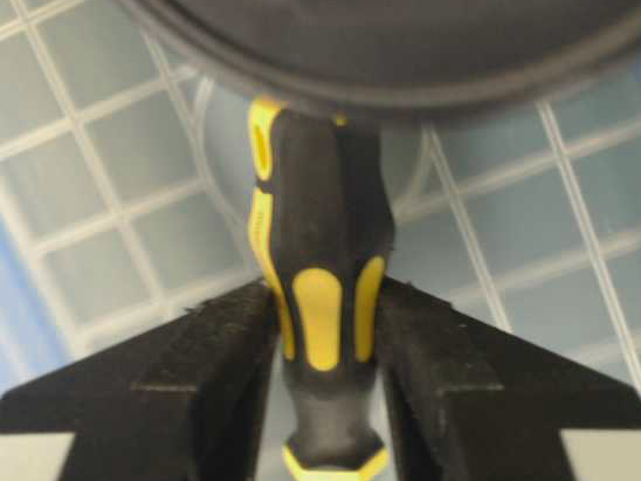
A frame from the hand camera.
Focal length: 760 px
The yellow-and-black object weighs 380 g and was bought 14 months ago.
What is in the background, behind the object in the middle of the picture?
It's a blue-grey surface with a grid of paler lines.
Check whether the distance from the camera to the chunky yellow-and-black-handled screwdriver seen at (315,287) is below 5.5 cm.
No
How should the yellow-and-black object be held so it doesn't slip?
Firmly, around its thick part
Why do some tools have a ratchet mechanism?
It lets the tool turn a fastener in one direction without being taken off and repositioned after each stroke.
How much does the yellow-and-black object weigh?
380 g
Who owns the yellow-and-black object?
I can't tell from the photo who owns it.
